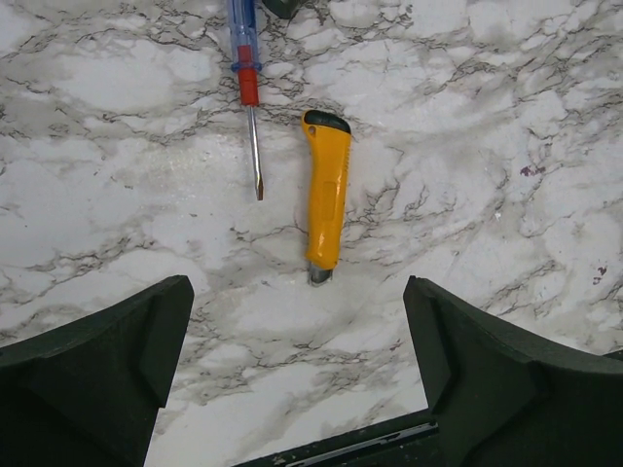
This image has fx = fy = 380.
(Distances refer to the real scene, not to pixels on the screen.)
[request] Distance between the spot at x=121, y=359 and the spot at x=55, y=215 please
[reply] About 0.257 metres
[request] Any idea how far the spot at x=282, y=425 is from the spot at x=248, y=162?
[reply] About 0.244 metres
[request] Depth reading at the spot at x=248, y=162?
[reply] About 0.311 metres
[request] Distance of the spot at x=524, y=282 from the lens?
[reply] About 0.366 metres
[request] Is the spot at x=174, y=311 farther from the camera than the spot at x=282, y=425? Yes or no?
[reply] No
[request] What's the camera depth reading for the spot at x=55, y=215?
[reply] About 0.298 metres
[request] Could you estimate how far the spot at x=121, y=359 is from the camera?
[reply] About 0.098 metres
